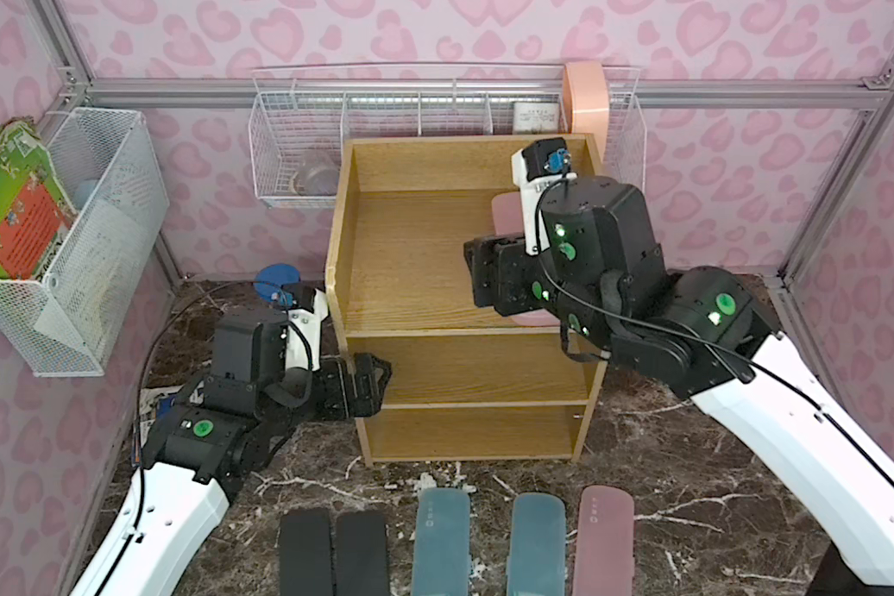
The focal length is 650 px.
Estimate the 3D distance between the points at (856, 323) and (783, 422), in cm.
83.3
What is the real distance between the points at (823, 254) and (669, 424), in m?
0.48
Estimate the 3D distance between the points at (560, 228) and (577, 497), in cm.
59.6
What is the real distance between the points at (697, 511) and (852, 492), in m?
0.55
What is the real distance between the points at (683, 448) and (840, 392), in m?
0.34
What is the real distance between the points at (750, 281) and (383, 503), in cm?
80.6
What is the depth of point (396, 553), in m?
0.90
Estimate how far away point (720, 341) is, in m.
0.42
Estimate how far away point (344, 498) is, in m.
0.95
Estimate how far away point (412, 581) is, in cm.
85.8
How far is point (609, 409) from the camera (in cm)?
104.4
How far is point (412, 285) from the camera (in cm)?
78.0
